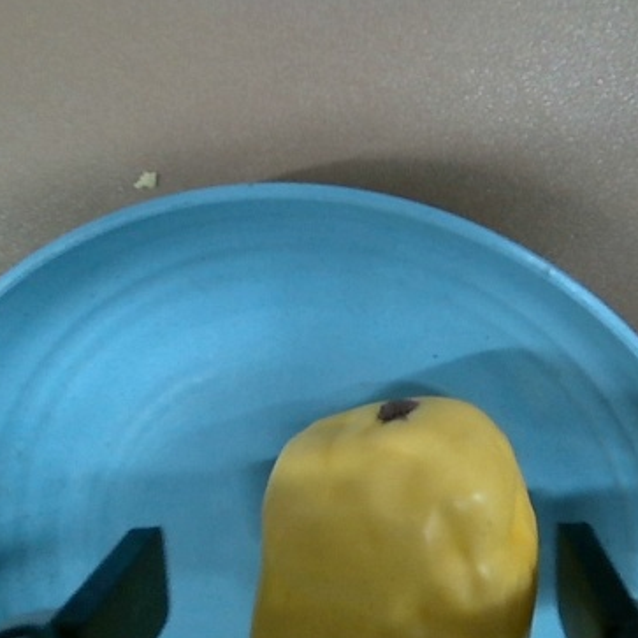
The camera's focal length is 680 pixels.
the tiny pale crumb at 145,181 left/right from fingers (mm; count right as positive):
-51
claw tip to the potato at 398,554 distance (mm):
40
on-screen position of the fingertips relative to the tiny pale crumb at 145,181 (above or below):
below
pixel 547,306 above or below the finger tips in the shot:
above
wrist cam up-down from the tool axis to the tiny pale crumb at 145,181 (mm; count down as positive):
-86
